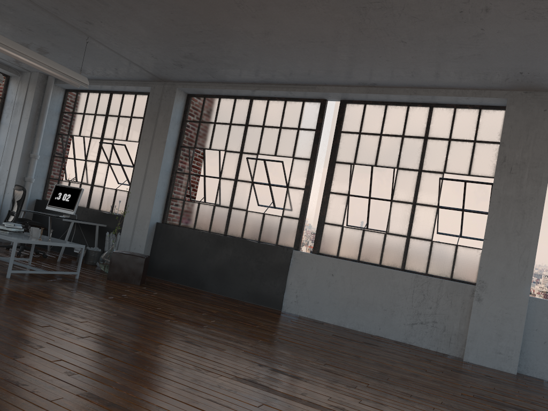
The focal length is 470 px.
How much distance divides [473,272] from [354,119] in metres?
2.66

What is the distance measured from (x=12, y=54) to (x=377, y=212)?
16.6ft

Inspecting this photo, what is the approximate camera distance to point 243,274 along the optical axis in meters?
7.13

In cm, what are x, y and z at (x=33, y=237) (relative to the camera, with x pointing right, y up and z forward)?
(-298, -23, 587)

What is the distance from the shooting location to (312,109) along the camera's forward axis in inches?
281

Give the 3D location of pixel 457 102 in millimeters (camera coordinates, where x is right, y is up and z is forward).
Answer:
(2380, 1505, 6143)

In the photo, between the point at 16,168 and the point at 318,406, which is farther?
the point at 16,168

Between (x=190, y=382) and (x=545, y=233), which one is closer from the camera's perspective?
(x=190, y=382)

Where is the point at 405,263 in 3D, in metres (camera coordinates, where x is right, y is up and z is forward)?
(1.74, -0.59, 6.27)

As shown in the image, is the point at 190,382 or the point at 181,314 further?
the point at 181,314

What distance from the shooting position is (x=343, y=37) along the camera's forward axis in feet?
16.8

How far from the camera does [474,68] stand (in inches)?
207

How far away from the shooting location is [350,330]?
6.22 m

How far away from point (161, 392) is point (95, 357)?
674 millimetres

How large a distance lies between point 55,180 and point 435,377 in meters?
7.95

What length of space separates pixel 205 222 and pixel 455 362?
14.0 feet

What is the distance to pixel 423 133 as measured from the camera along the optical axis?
6393 millimetres

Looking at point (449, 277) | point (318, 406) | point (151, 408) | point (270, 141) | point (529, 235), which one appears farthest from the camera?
point (270, 141)

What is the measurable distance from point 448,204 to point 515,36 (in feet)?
7.40

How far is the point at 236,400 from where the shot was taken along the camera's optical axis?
2814mm

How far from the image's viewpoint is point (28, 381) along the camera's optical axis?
250 centimetres

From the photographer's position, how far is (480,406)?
3.68m

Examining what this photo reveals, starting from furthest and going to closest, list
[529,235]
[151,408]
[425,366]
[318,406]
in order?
[529,235] > [425,366] > [318,406] > [151,408]
